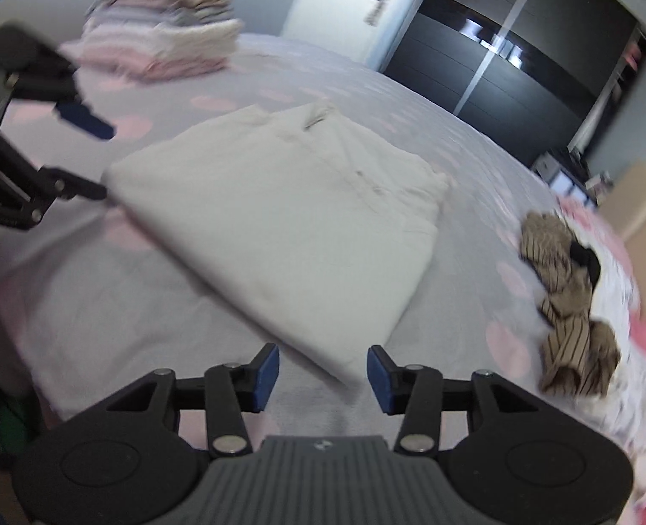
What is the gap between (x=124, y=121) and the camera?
1.016 feet

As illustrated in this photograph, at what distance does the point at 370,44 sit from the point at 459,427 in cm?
270.0

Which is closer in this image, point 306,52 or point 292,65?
point 292,65

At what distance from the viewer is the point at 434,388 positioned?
0.08m

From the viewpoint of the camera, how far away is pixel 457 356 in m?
0.25

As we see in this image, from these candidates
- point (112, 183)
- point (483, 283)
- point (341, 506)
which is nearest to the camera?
point (341, 506)

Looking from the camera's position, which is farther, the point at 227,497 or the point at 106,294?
the point at 106,294

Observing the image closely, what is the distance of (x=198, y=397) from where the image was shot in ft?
0.26

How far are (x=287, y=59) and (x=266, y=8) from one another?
181.3cm

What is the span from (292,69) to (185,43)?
0.43m

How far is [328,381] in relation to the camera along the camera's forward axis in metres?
0.19

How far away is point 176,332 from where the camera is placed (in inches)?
6.84

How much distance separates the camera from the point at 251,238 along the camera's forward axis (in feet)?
0.74

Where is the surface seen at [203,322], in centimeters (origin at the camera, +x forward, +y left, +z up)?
(18.5, 7.4, -3.7)

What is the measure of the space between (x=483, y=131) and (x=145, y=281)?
2.55 metres

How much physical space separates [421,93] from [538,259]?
88.07 inches

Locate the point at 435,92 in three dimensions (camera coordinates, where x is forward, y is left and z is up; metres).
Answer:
(2.130, -0.870, 1.334)

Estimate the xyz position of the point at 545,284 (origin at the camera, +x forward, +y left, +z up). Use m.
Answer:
(0.424, -0.359, -0.031)

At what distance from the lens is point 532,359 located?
0.938 ft

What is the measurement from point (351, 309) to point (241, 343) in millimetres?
76

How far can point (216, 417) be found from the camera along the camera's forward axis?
64 mm

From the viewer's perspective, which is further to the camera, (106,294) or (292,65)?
(292,65)

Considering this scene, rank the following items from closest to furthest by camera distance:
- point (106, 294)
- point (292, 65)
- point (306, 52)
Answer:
point (106, 294) < point (292, 65) < point (306, 52)
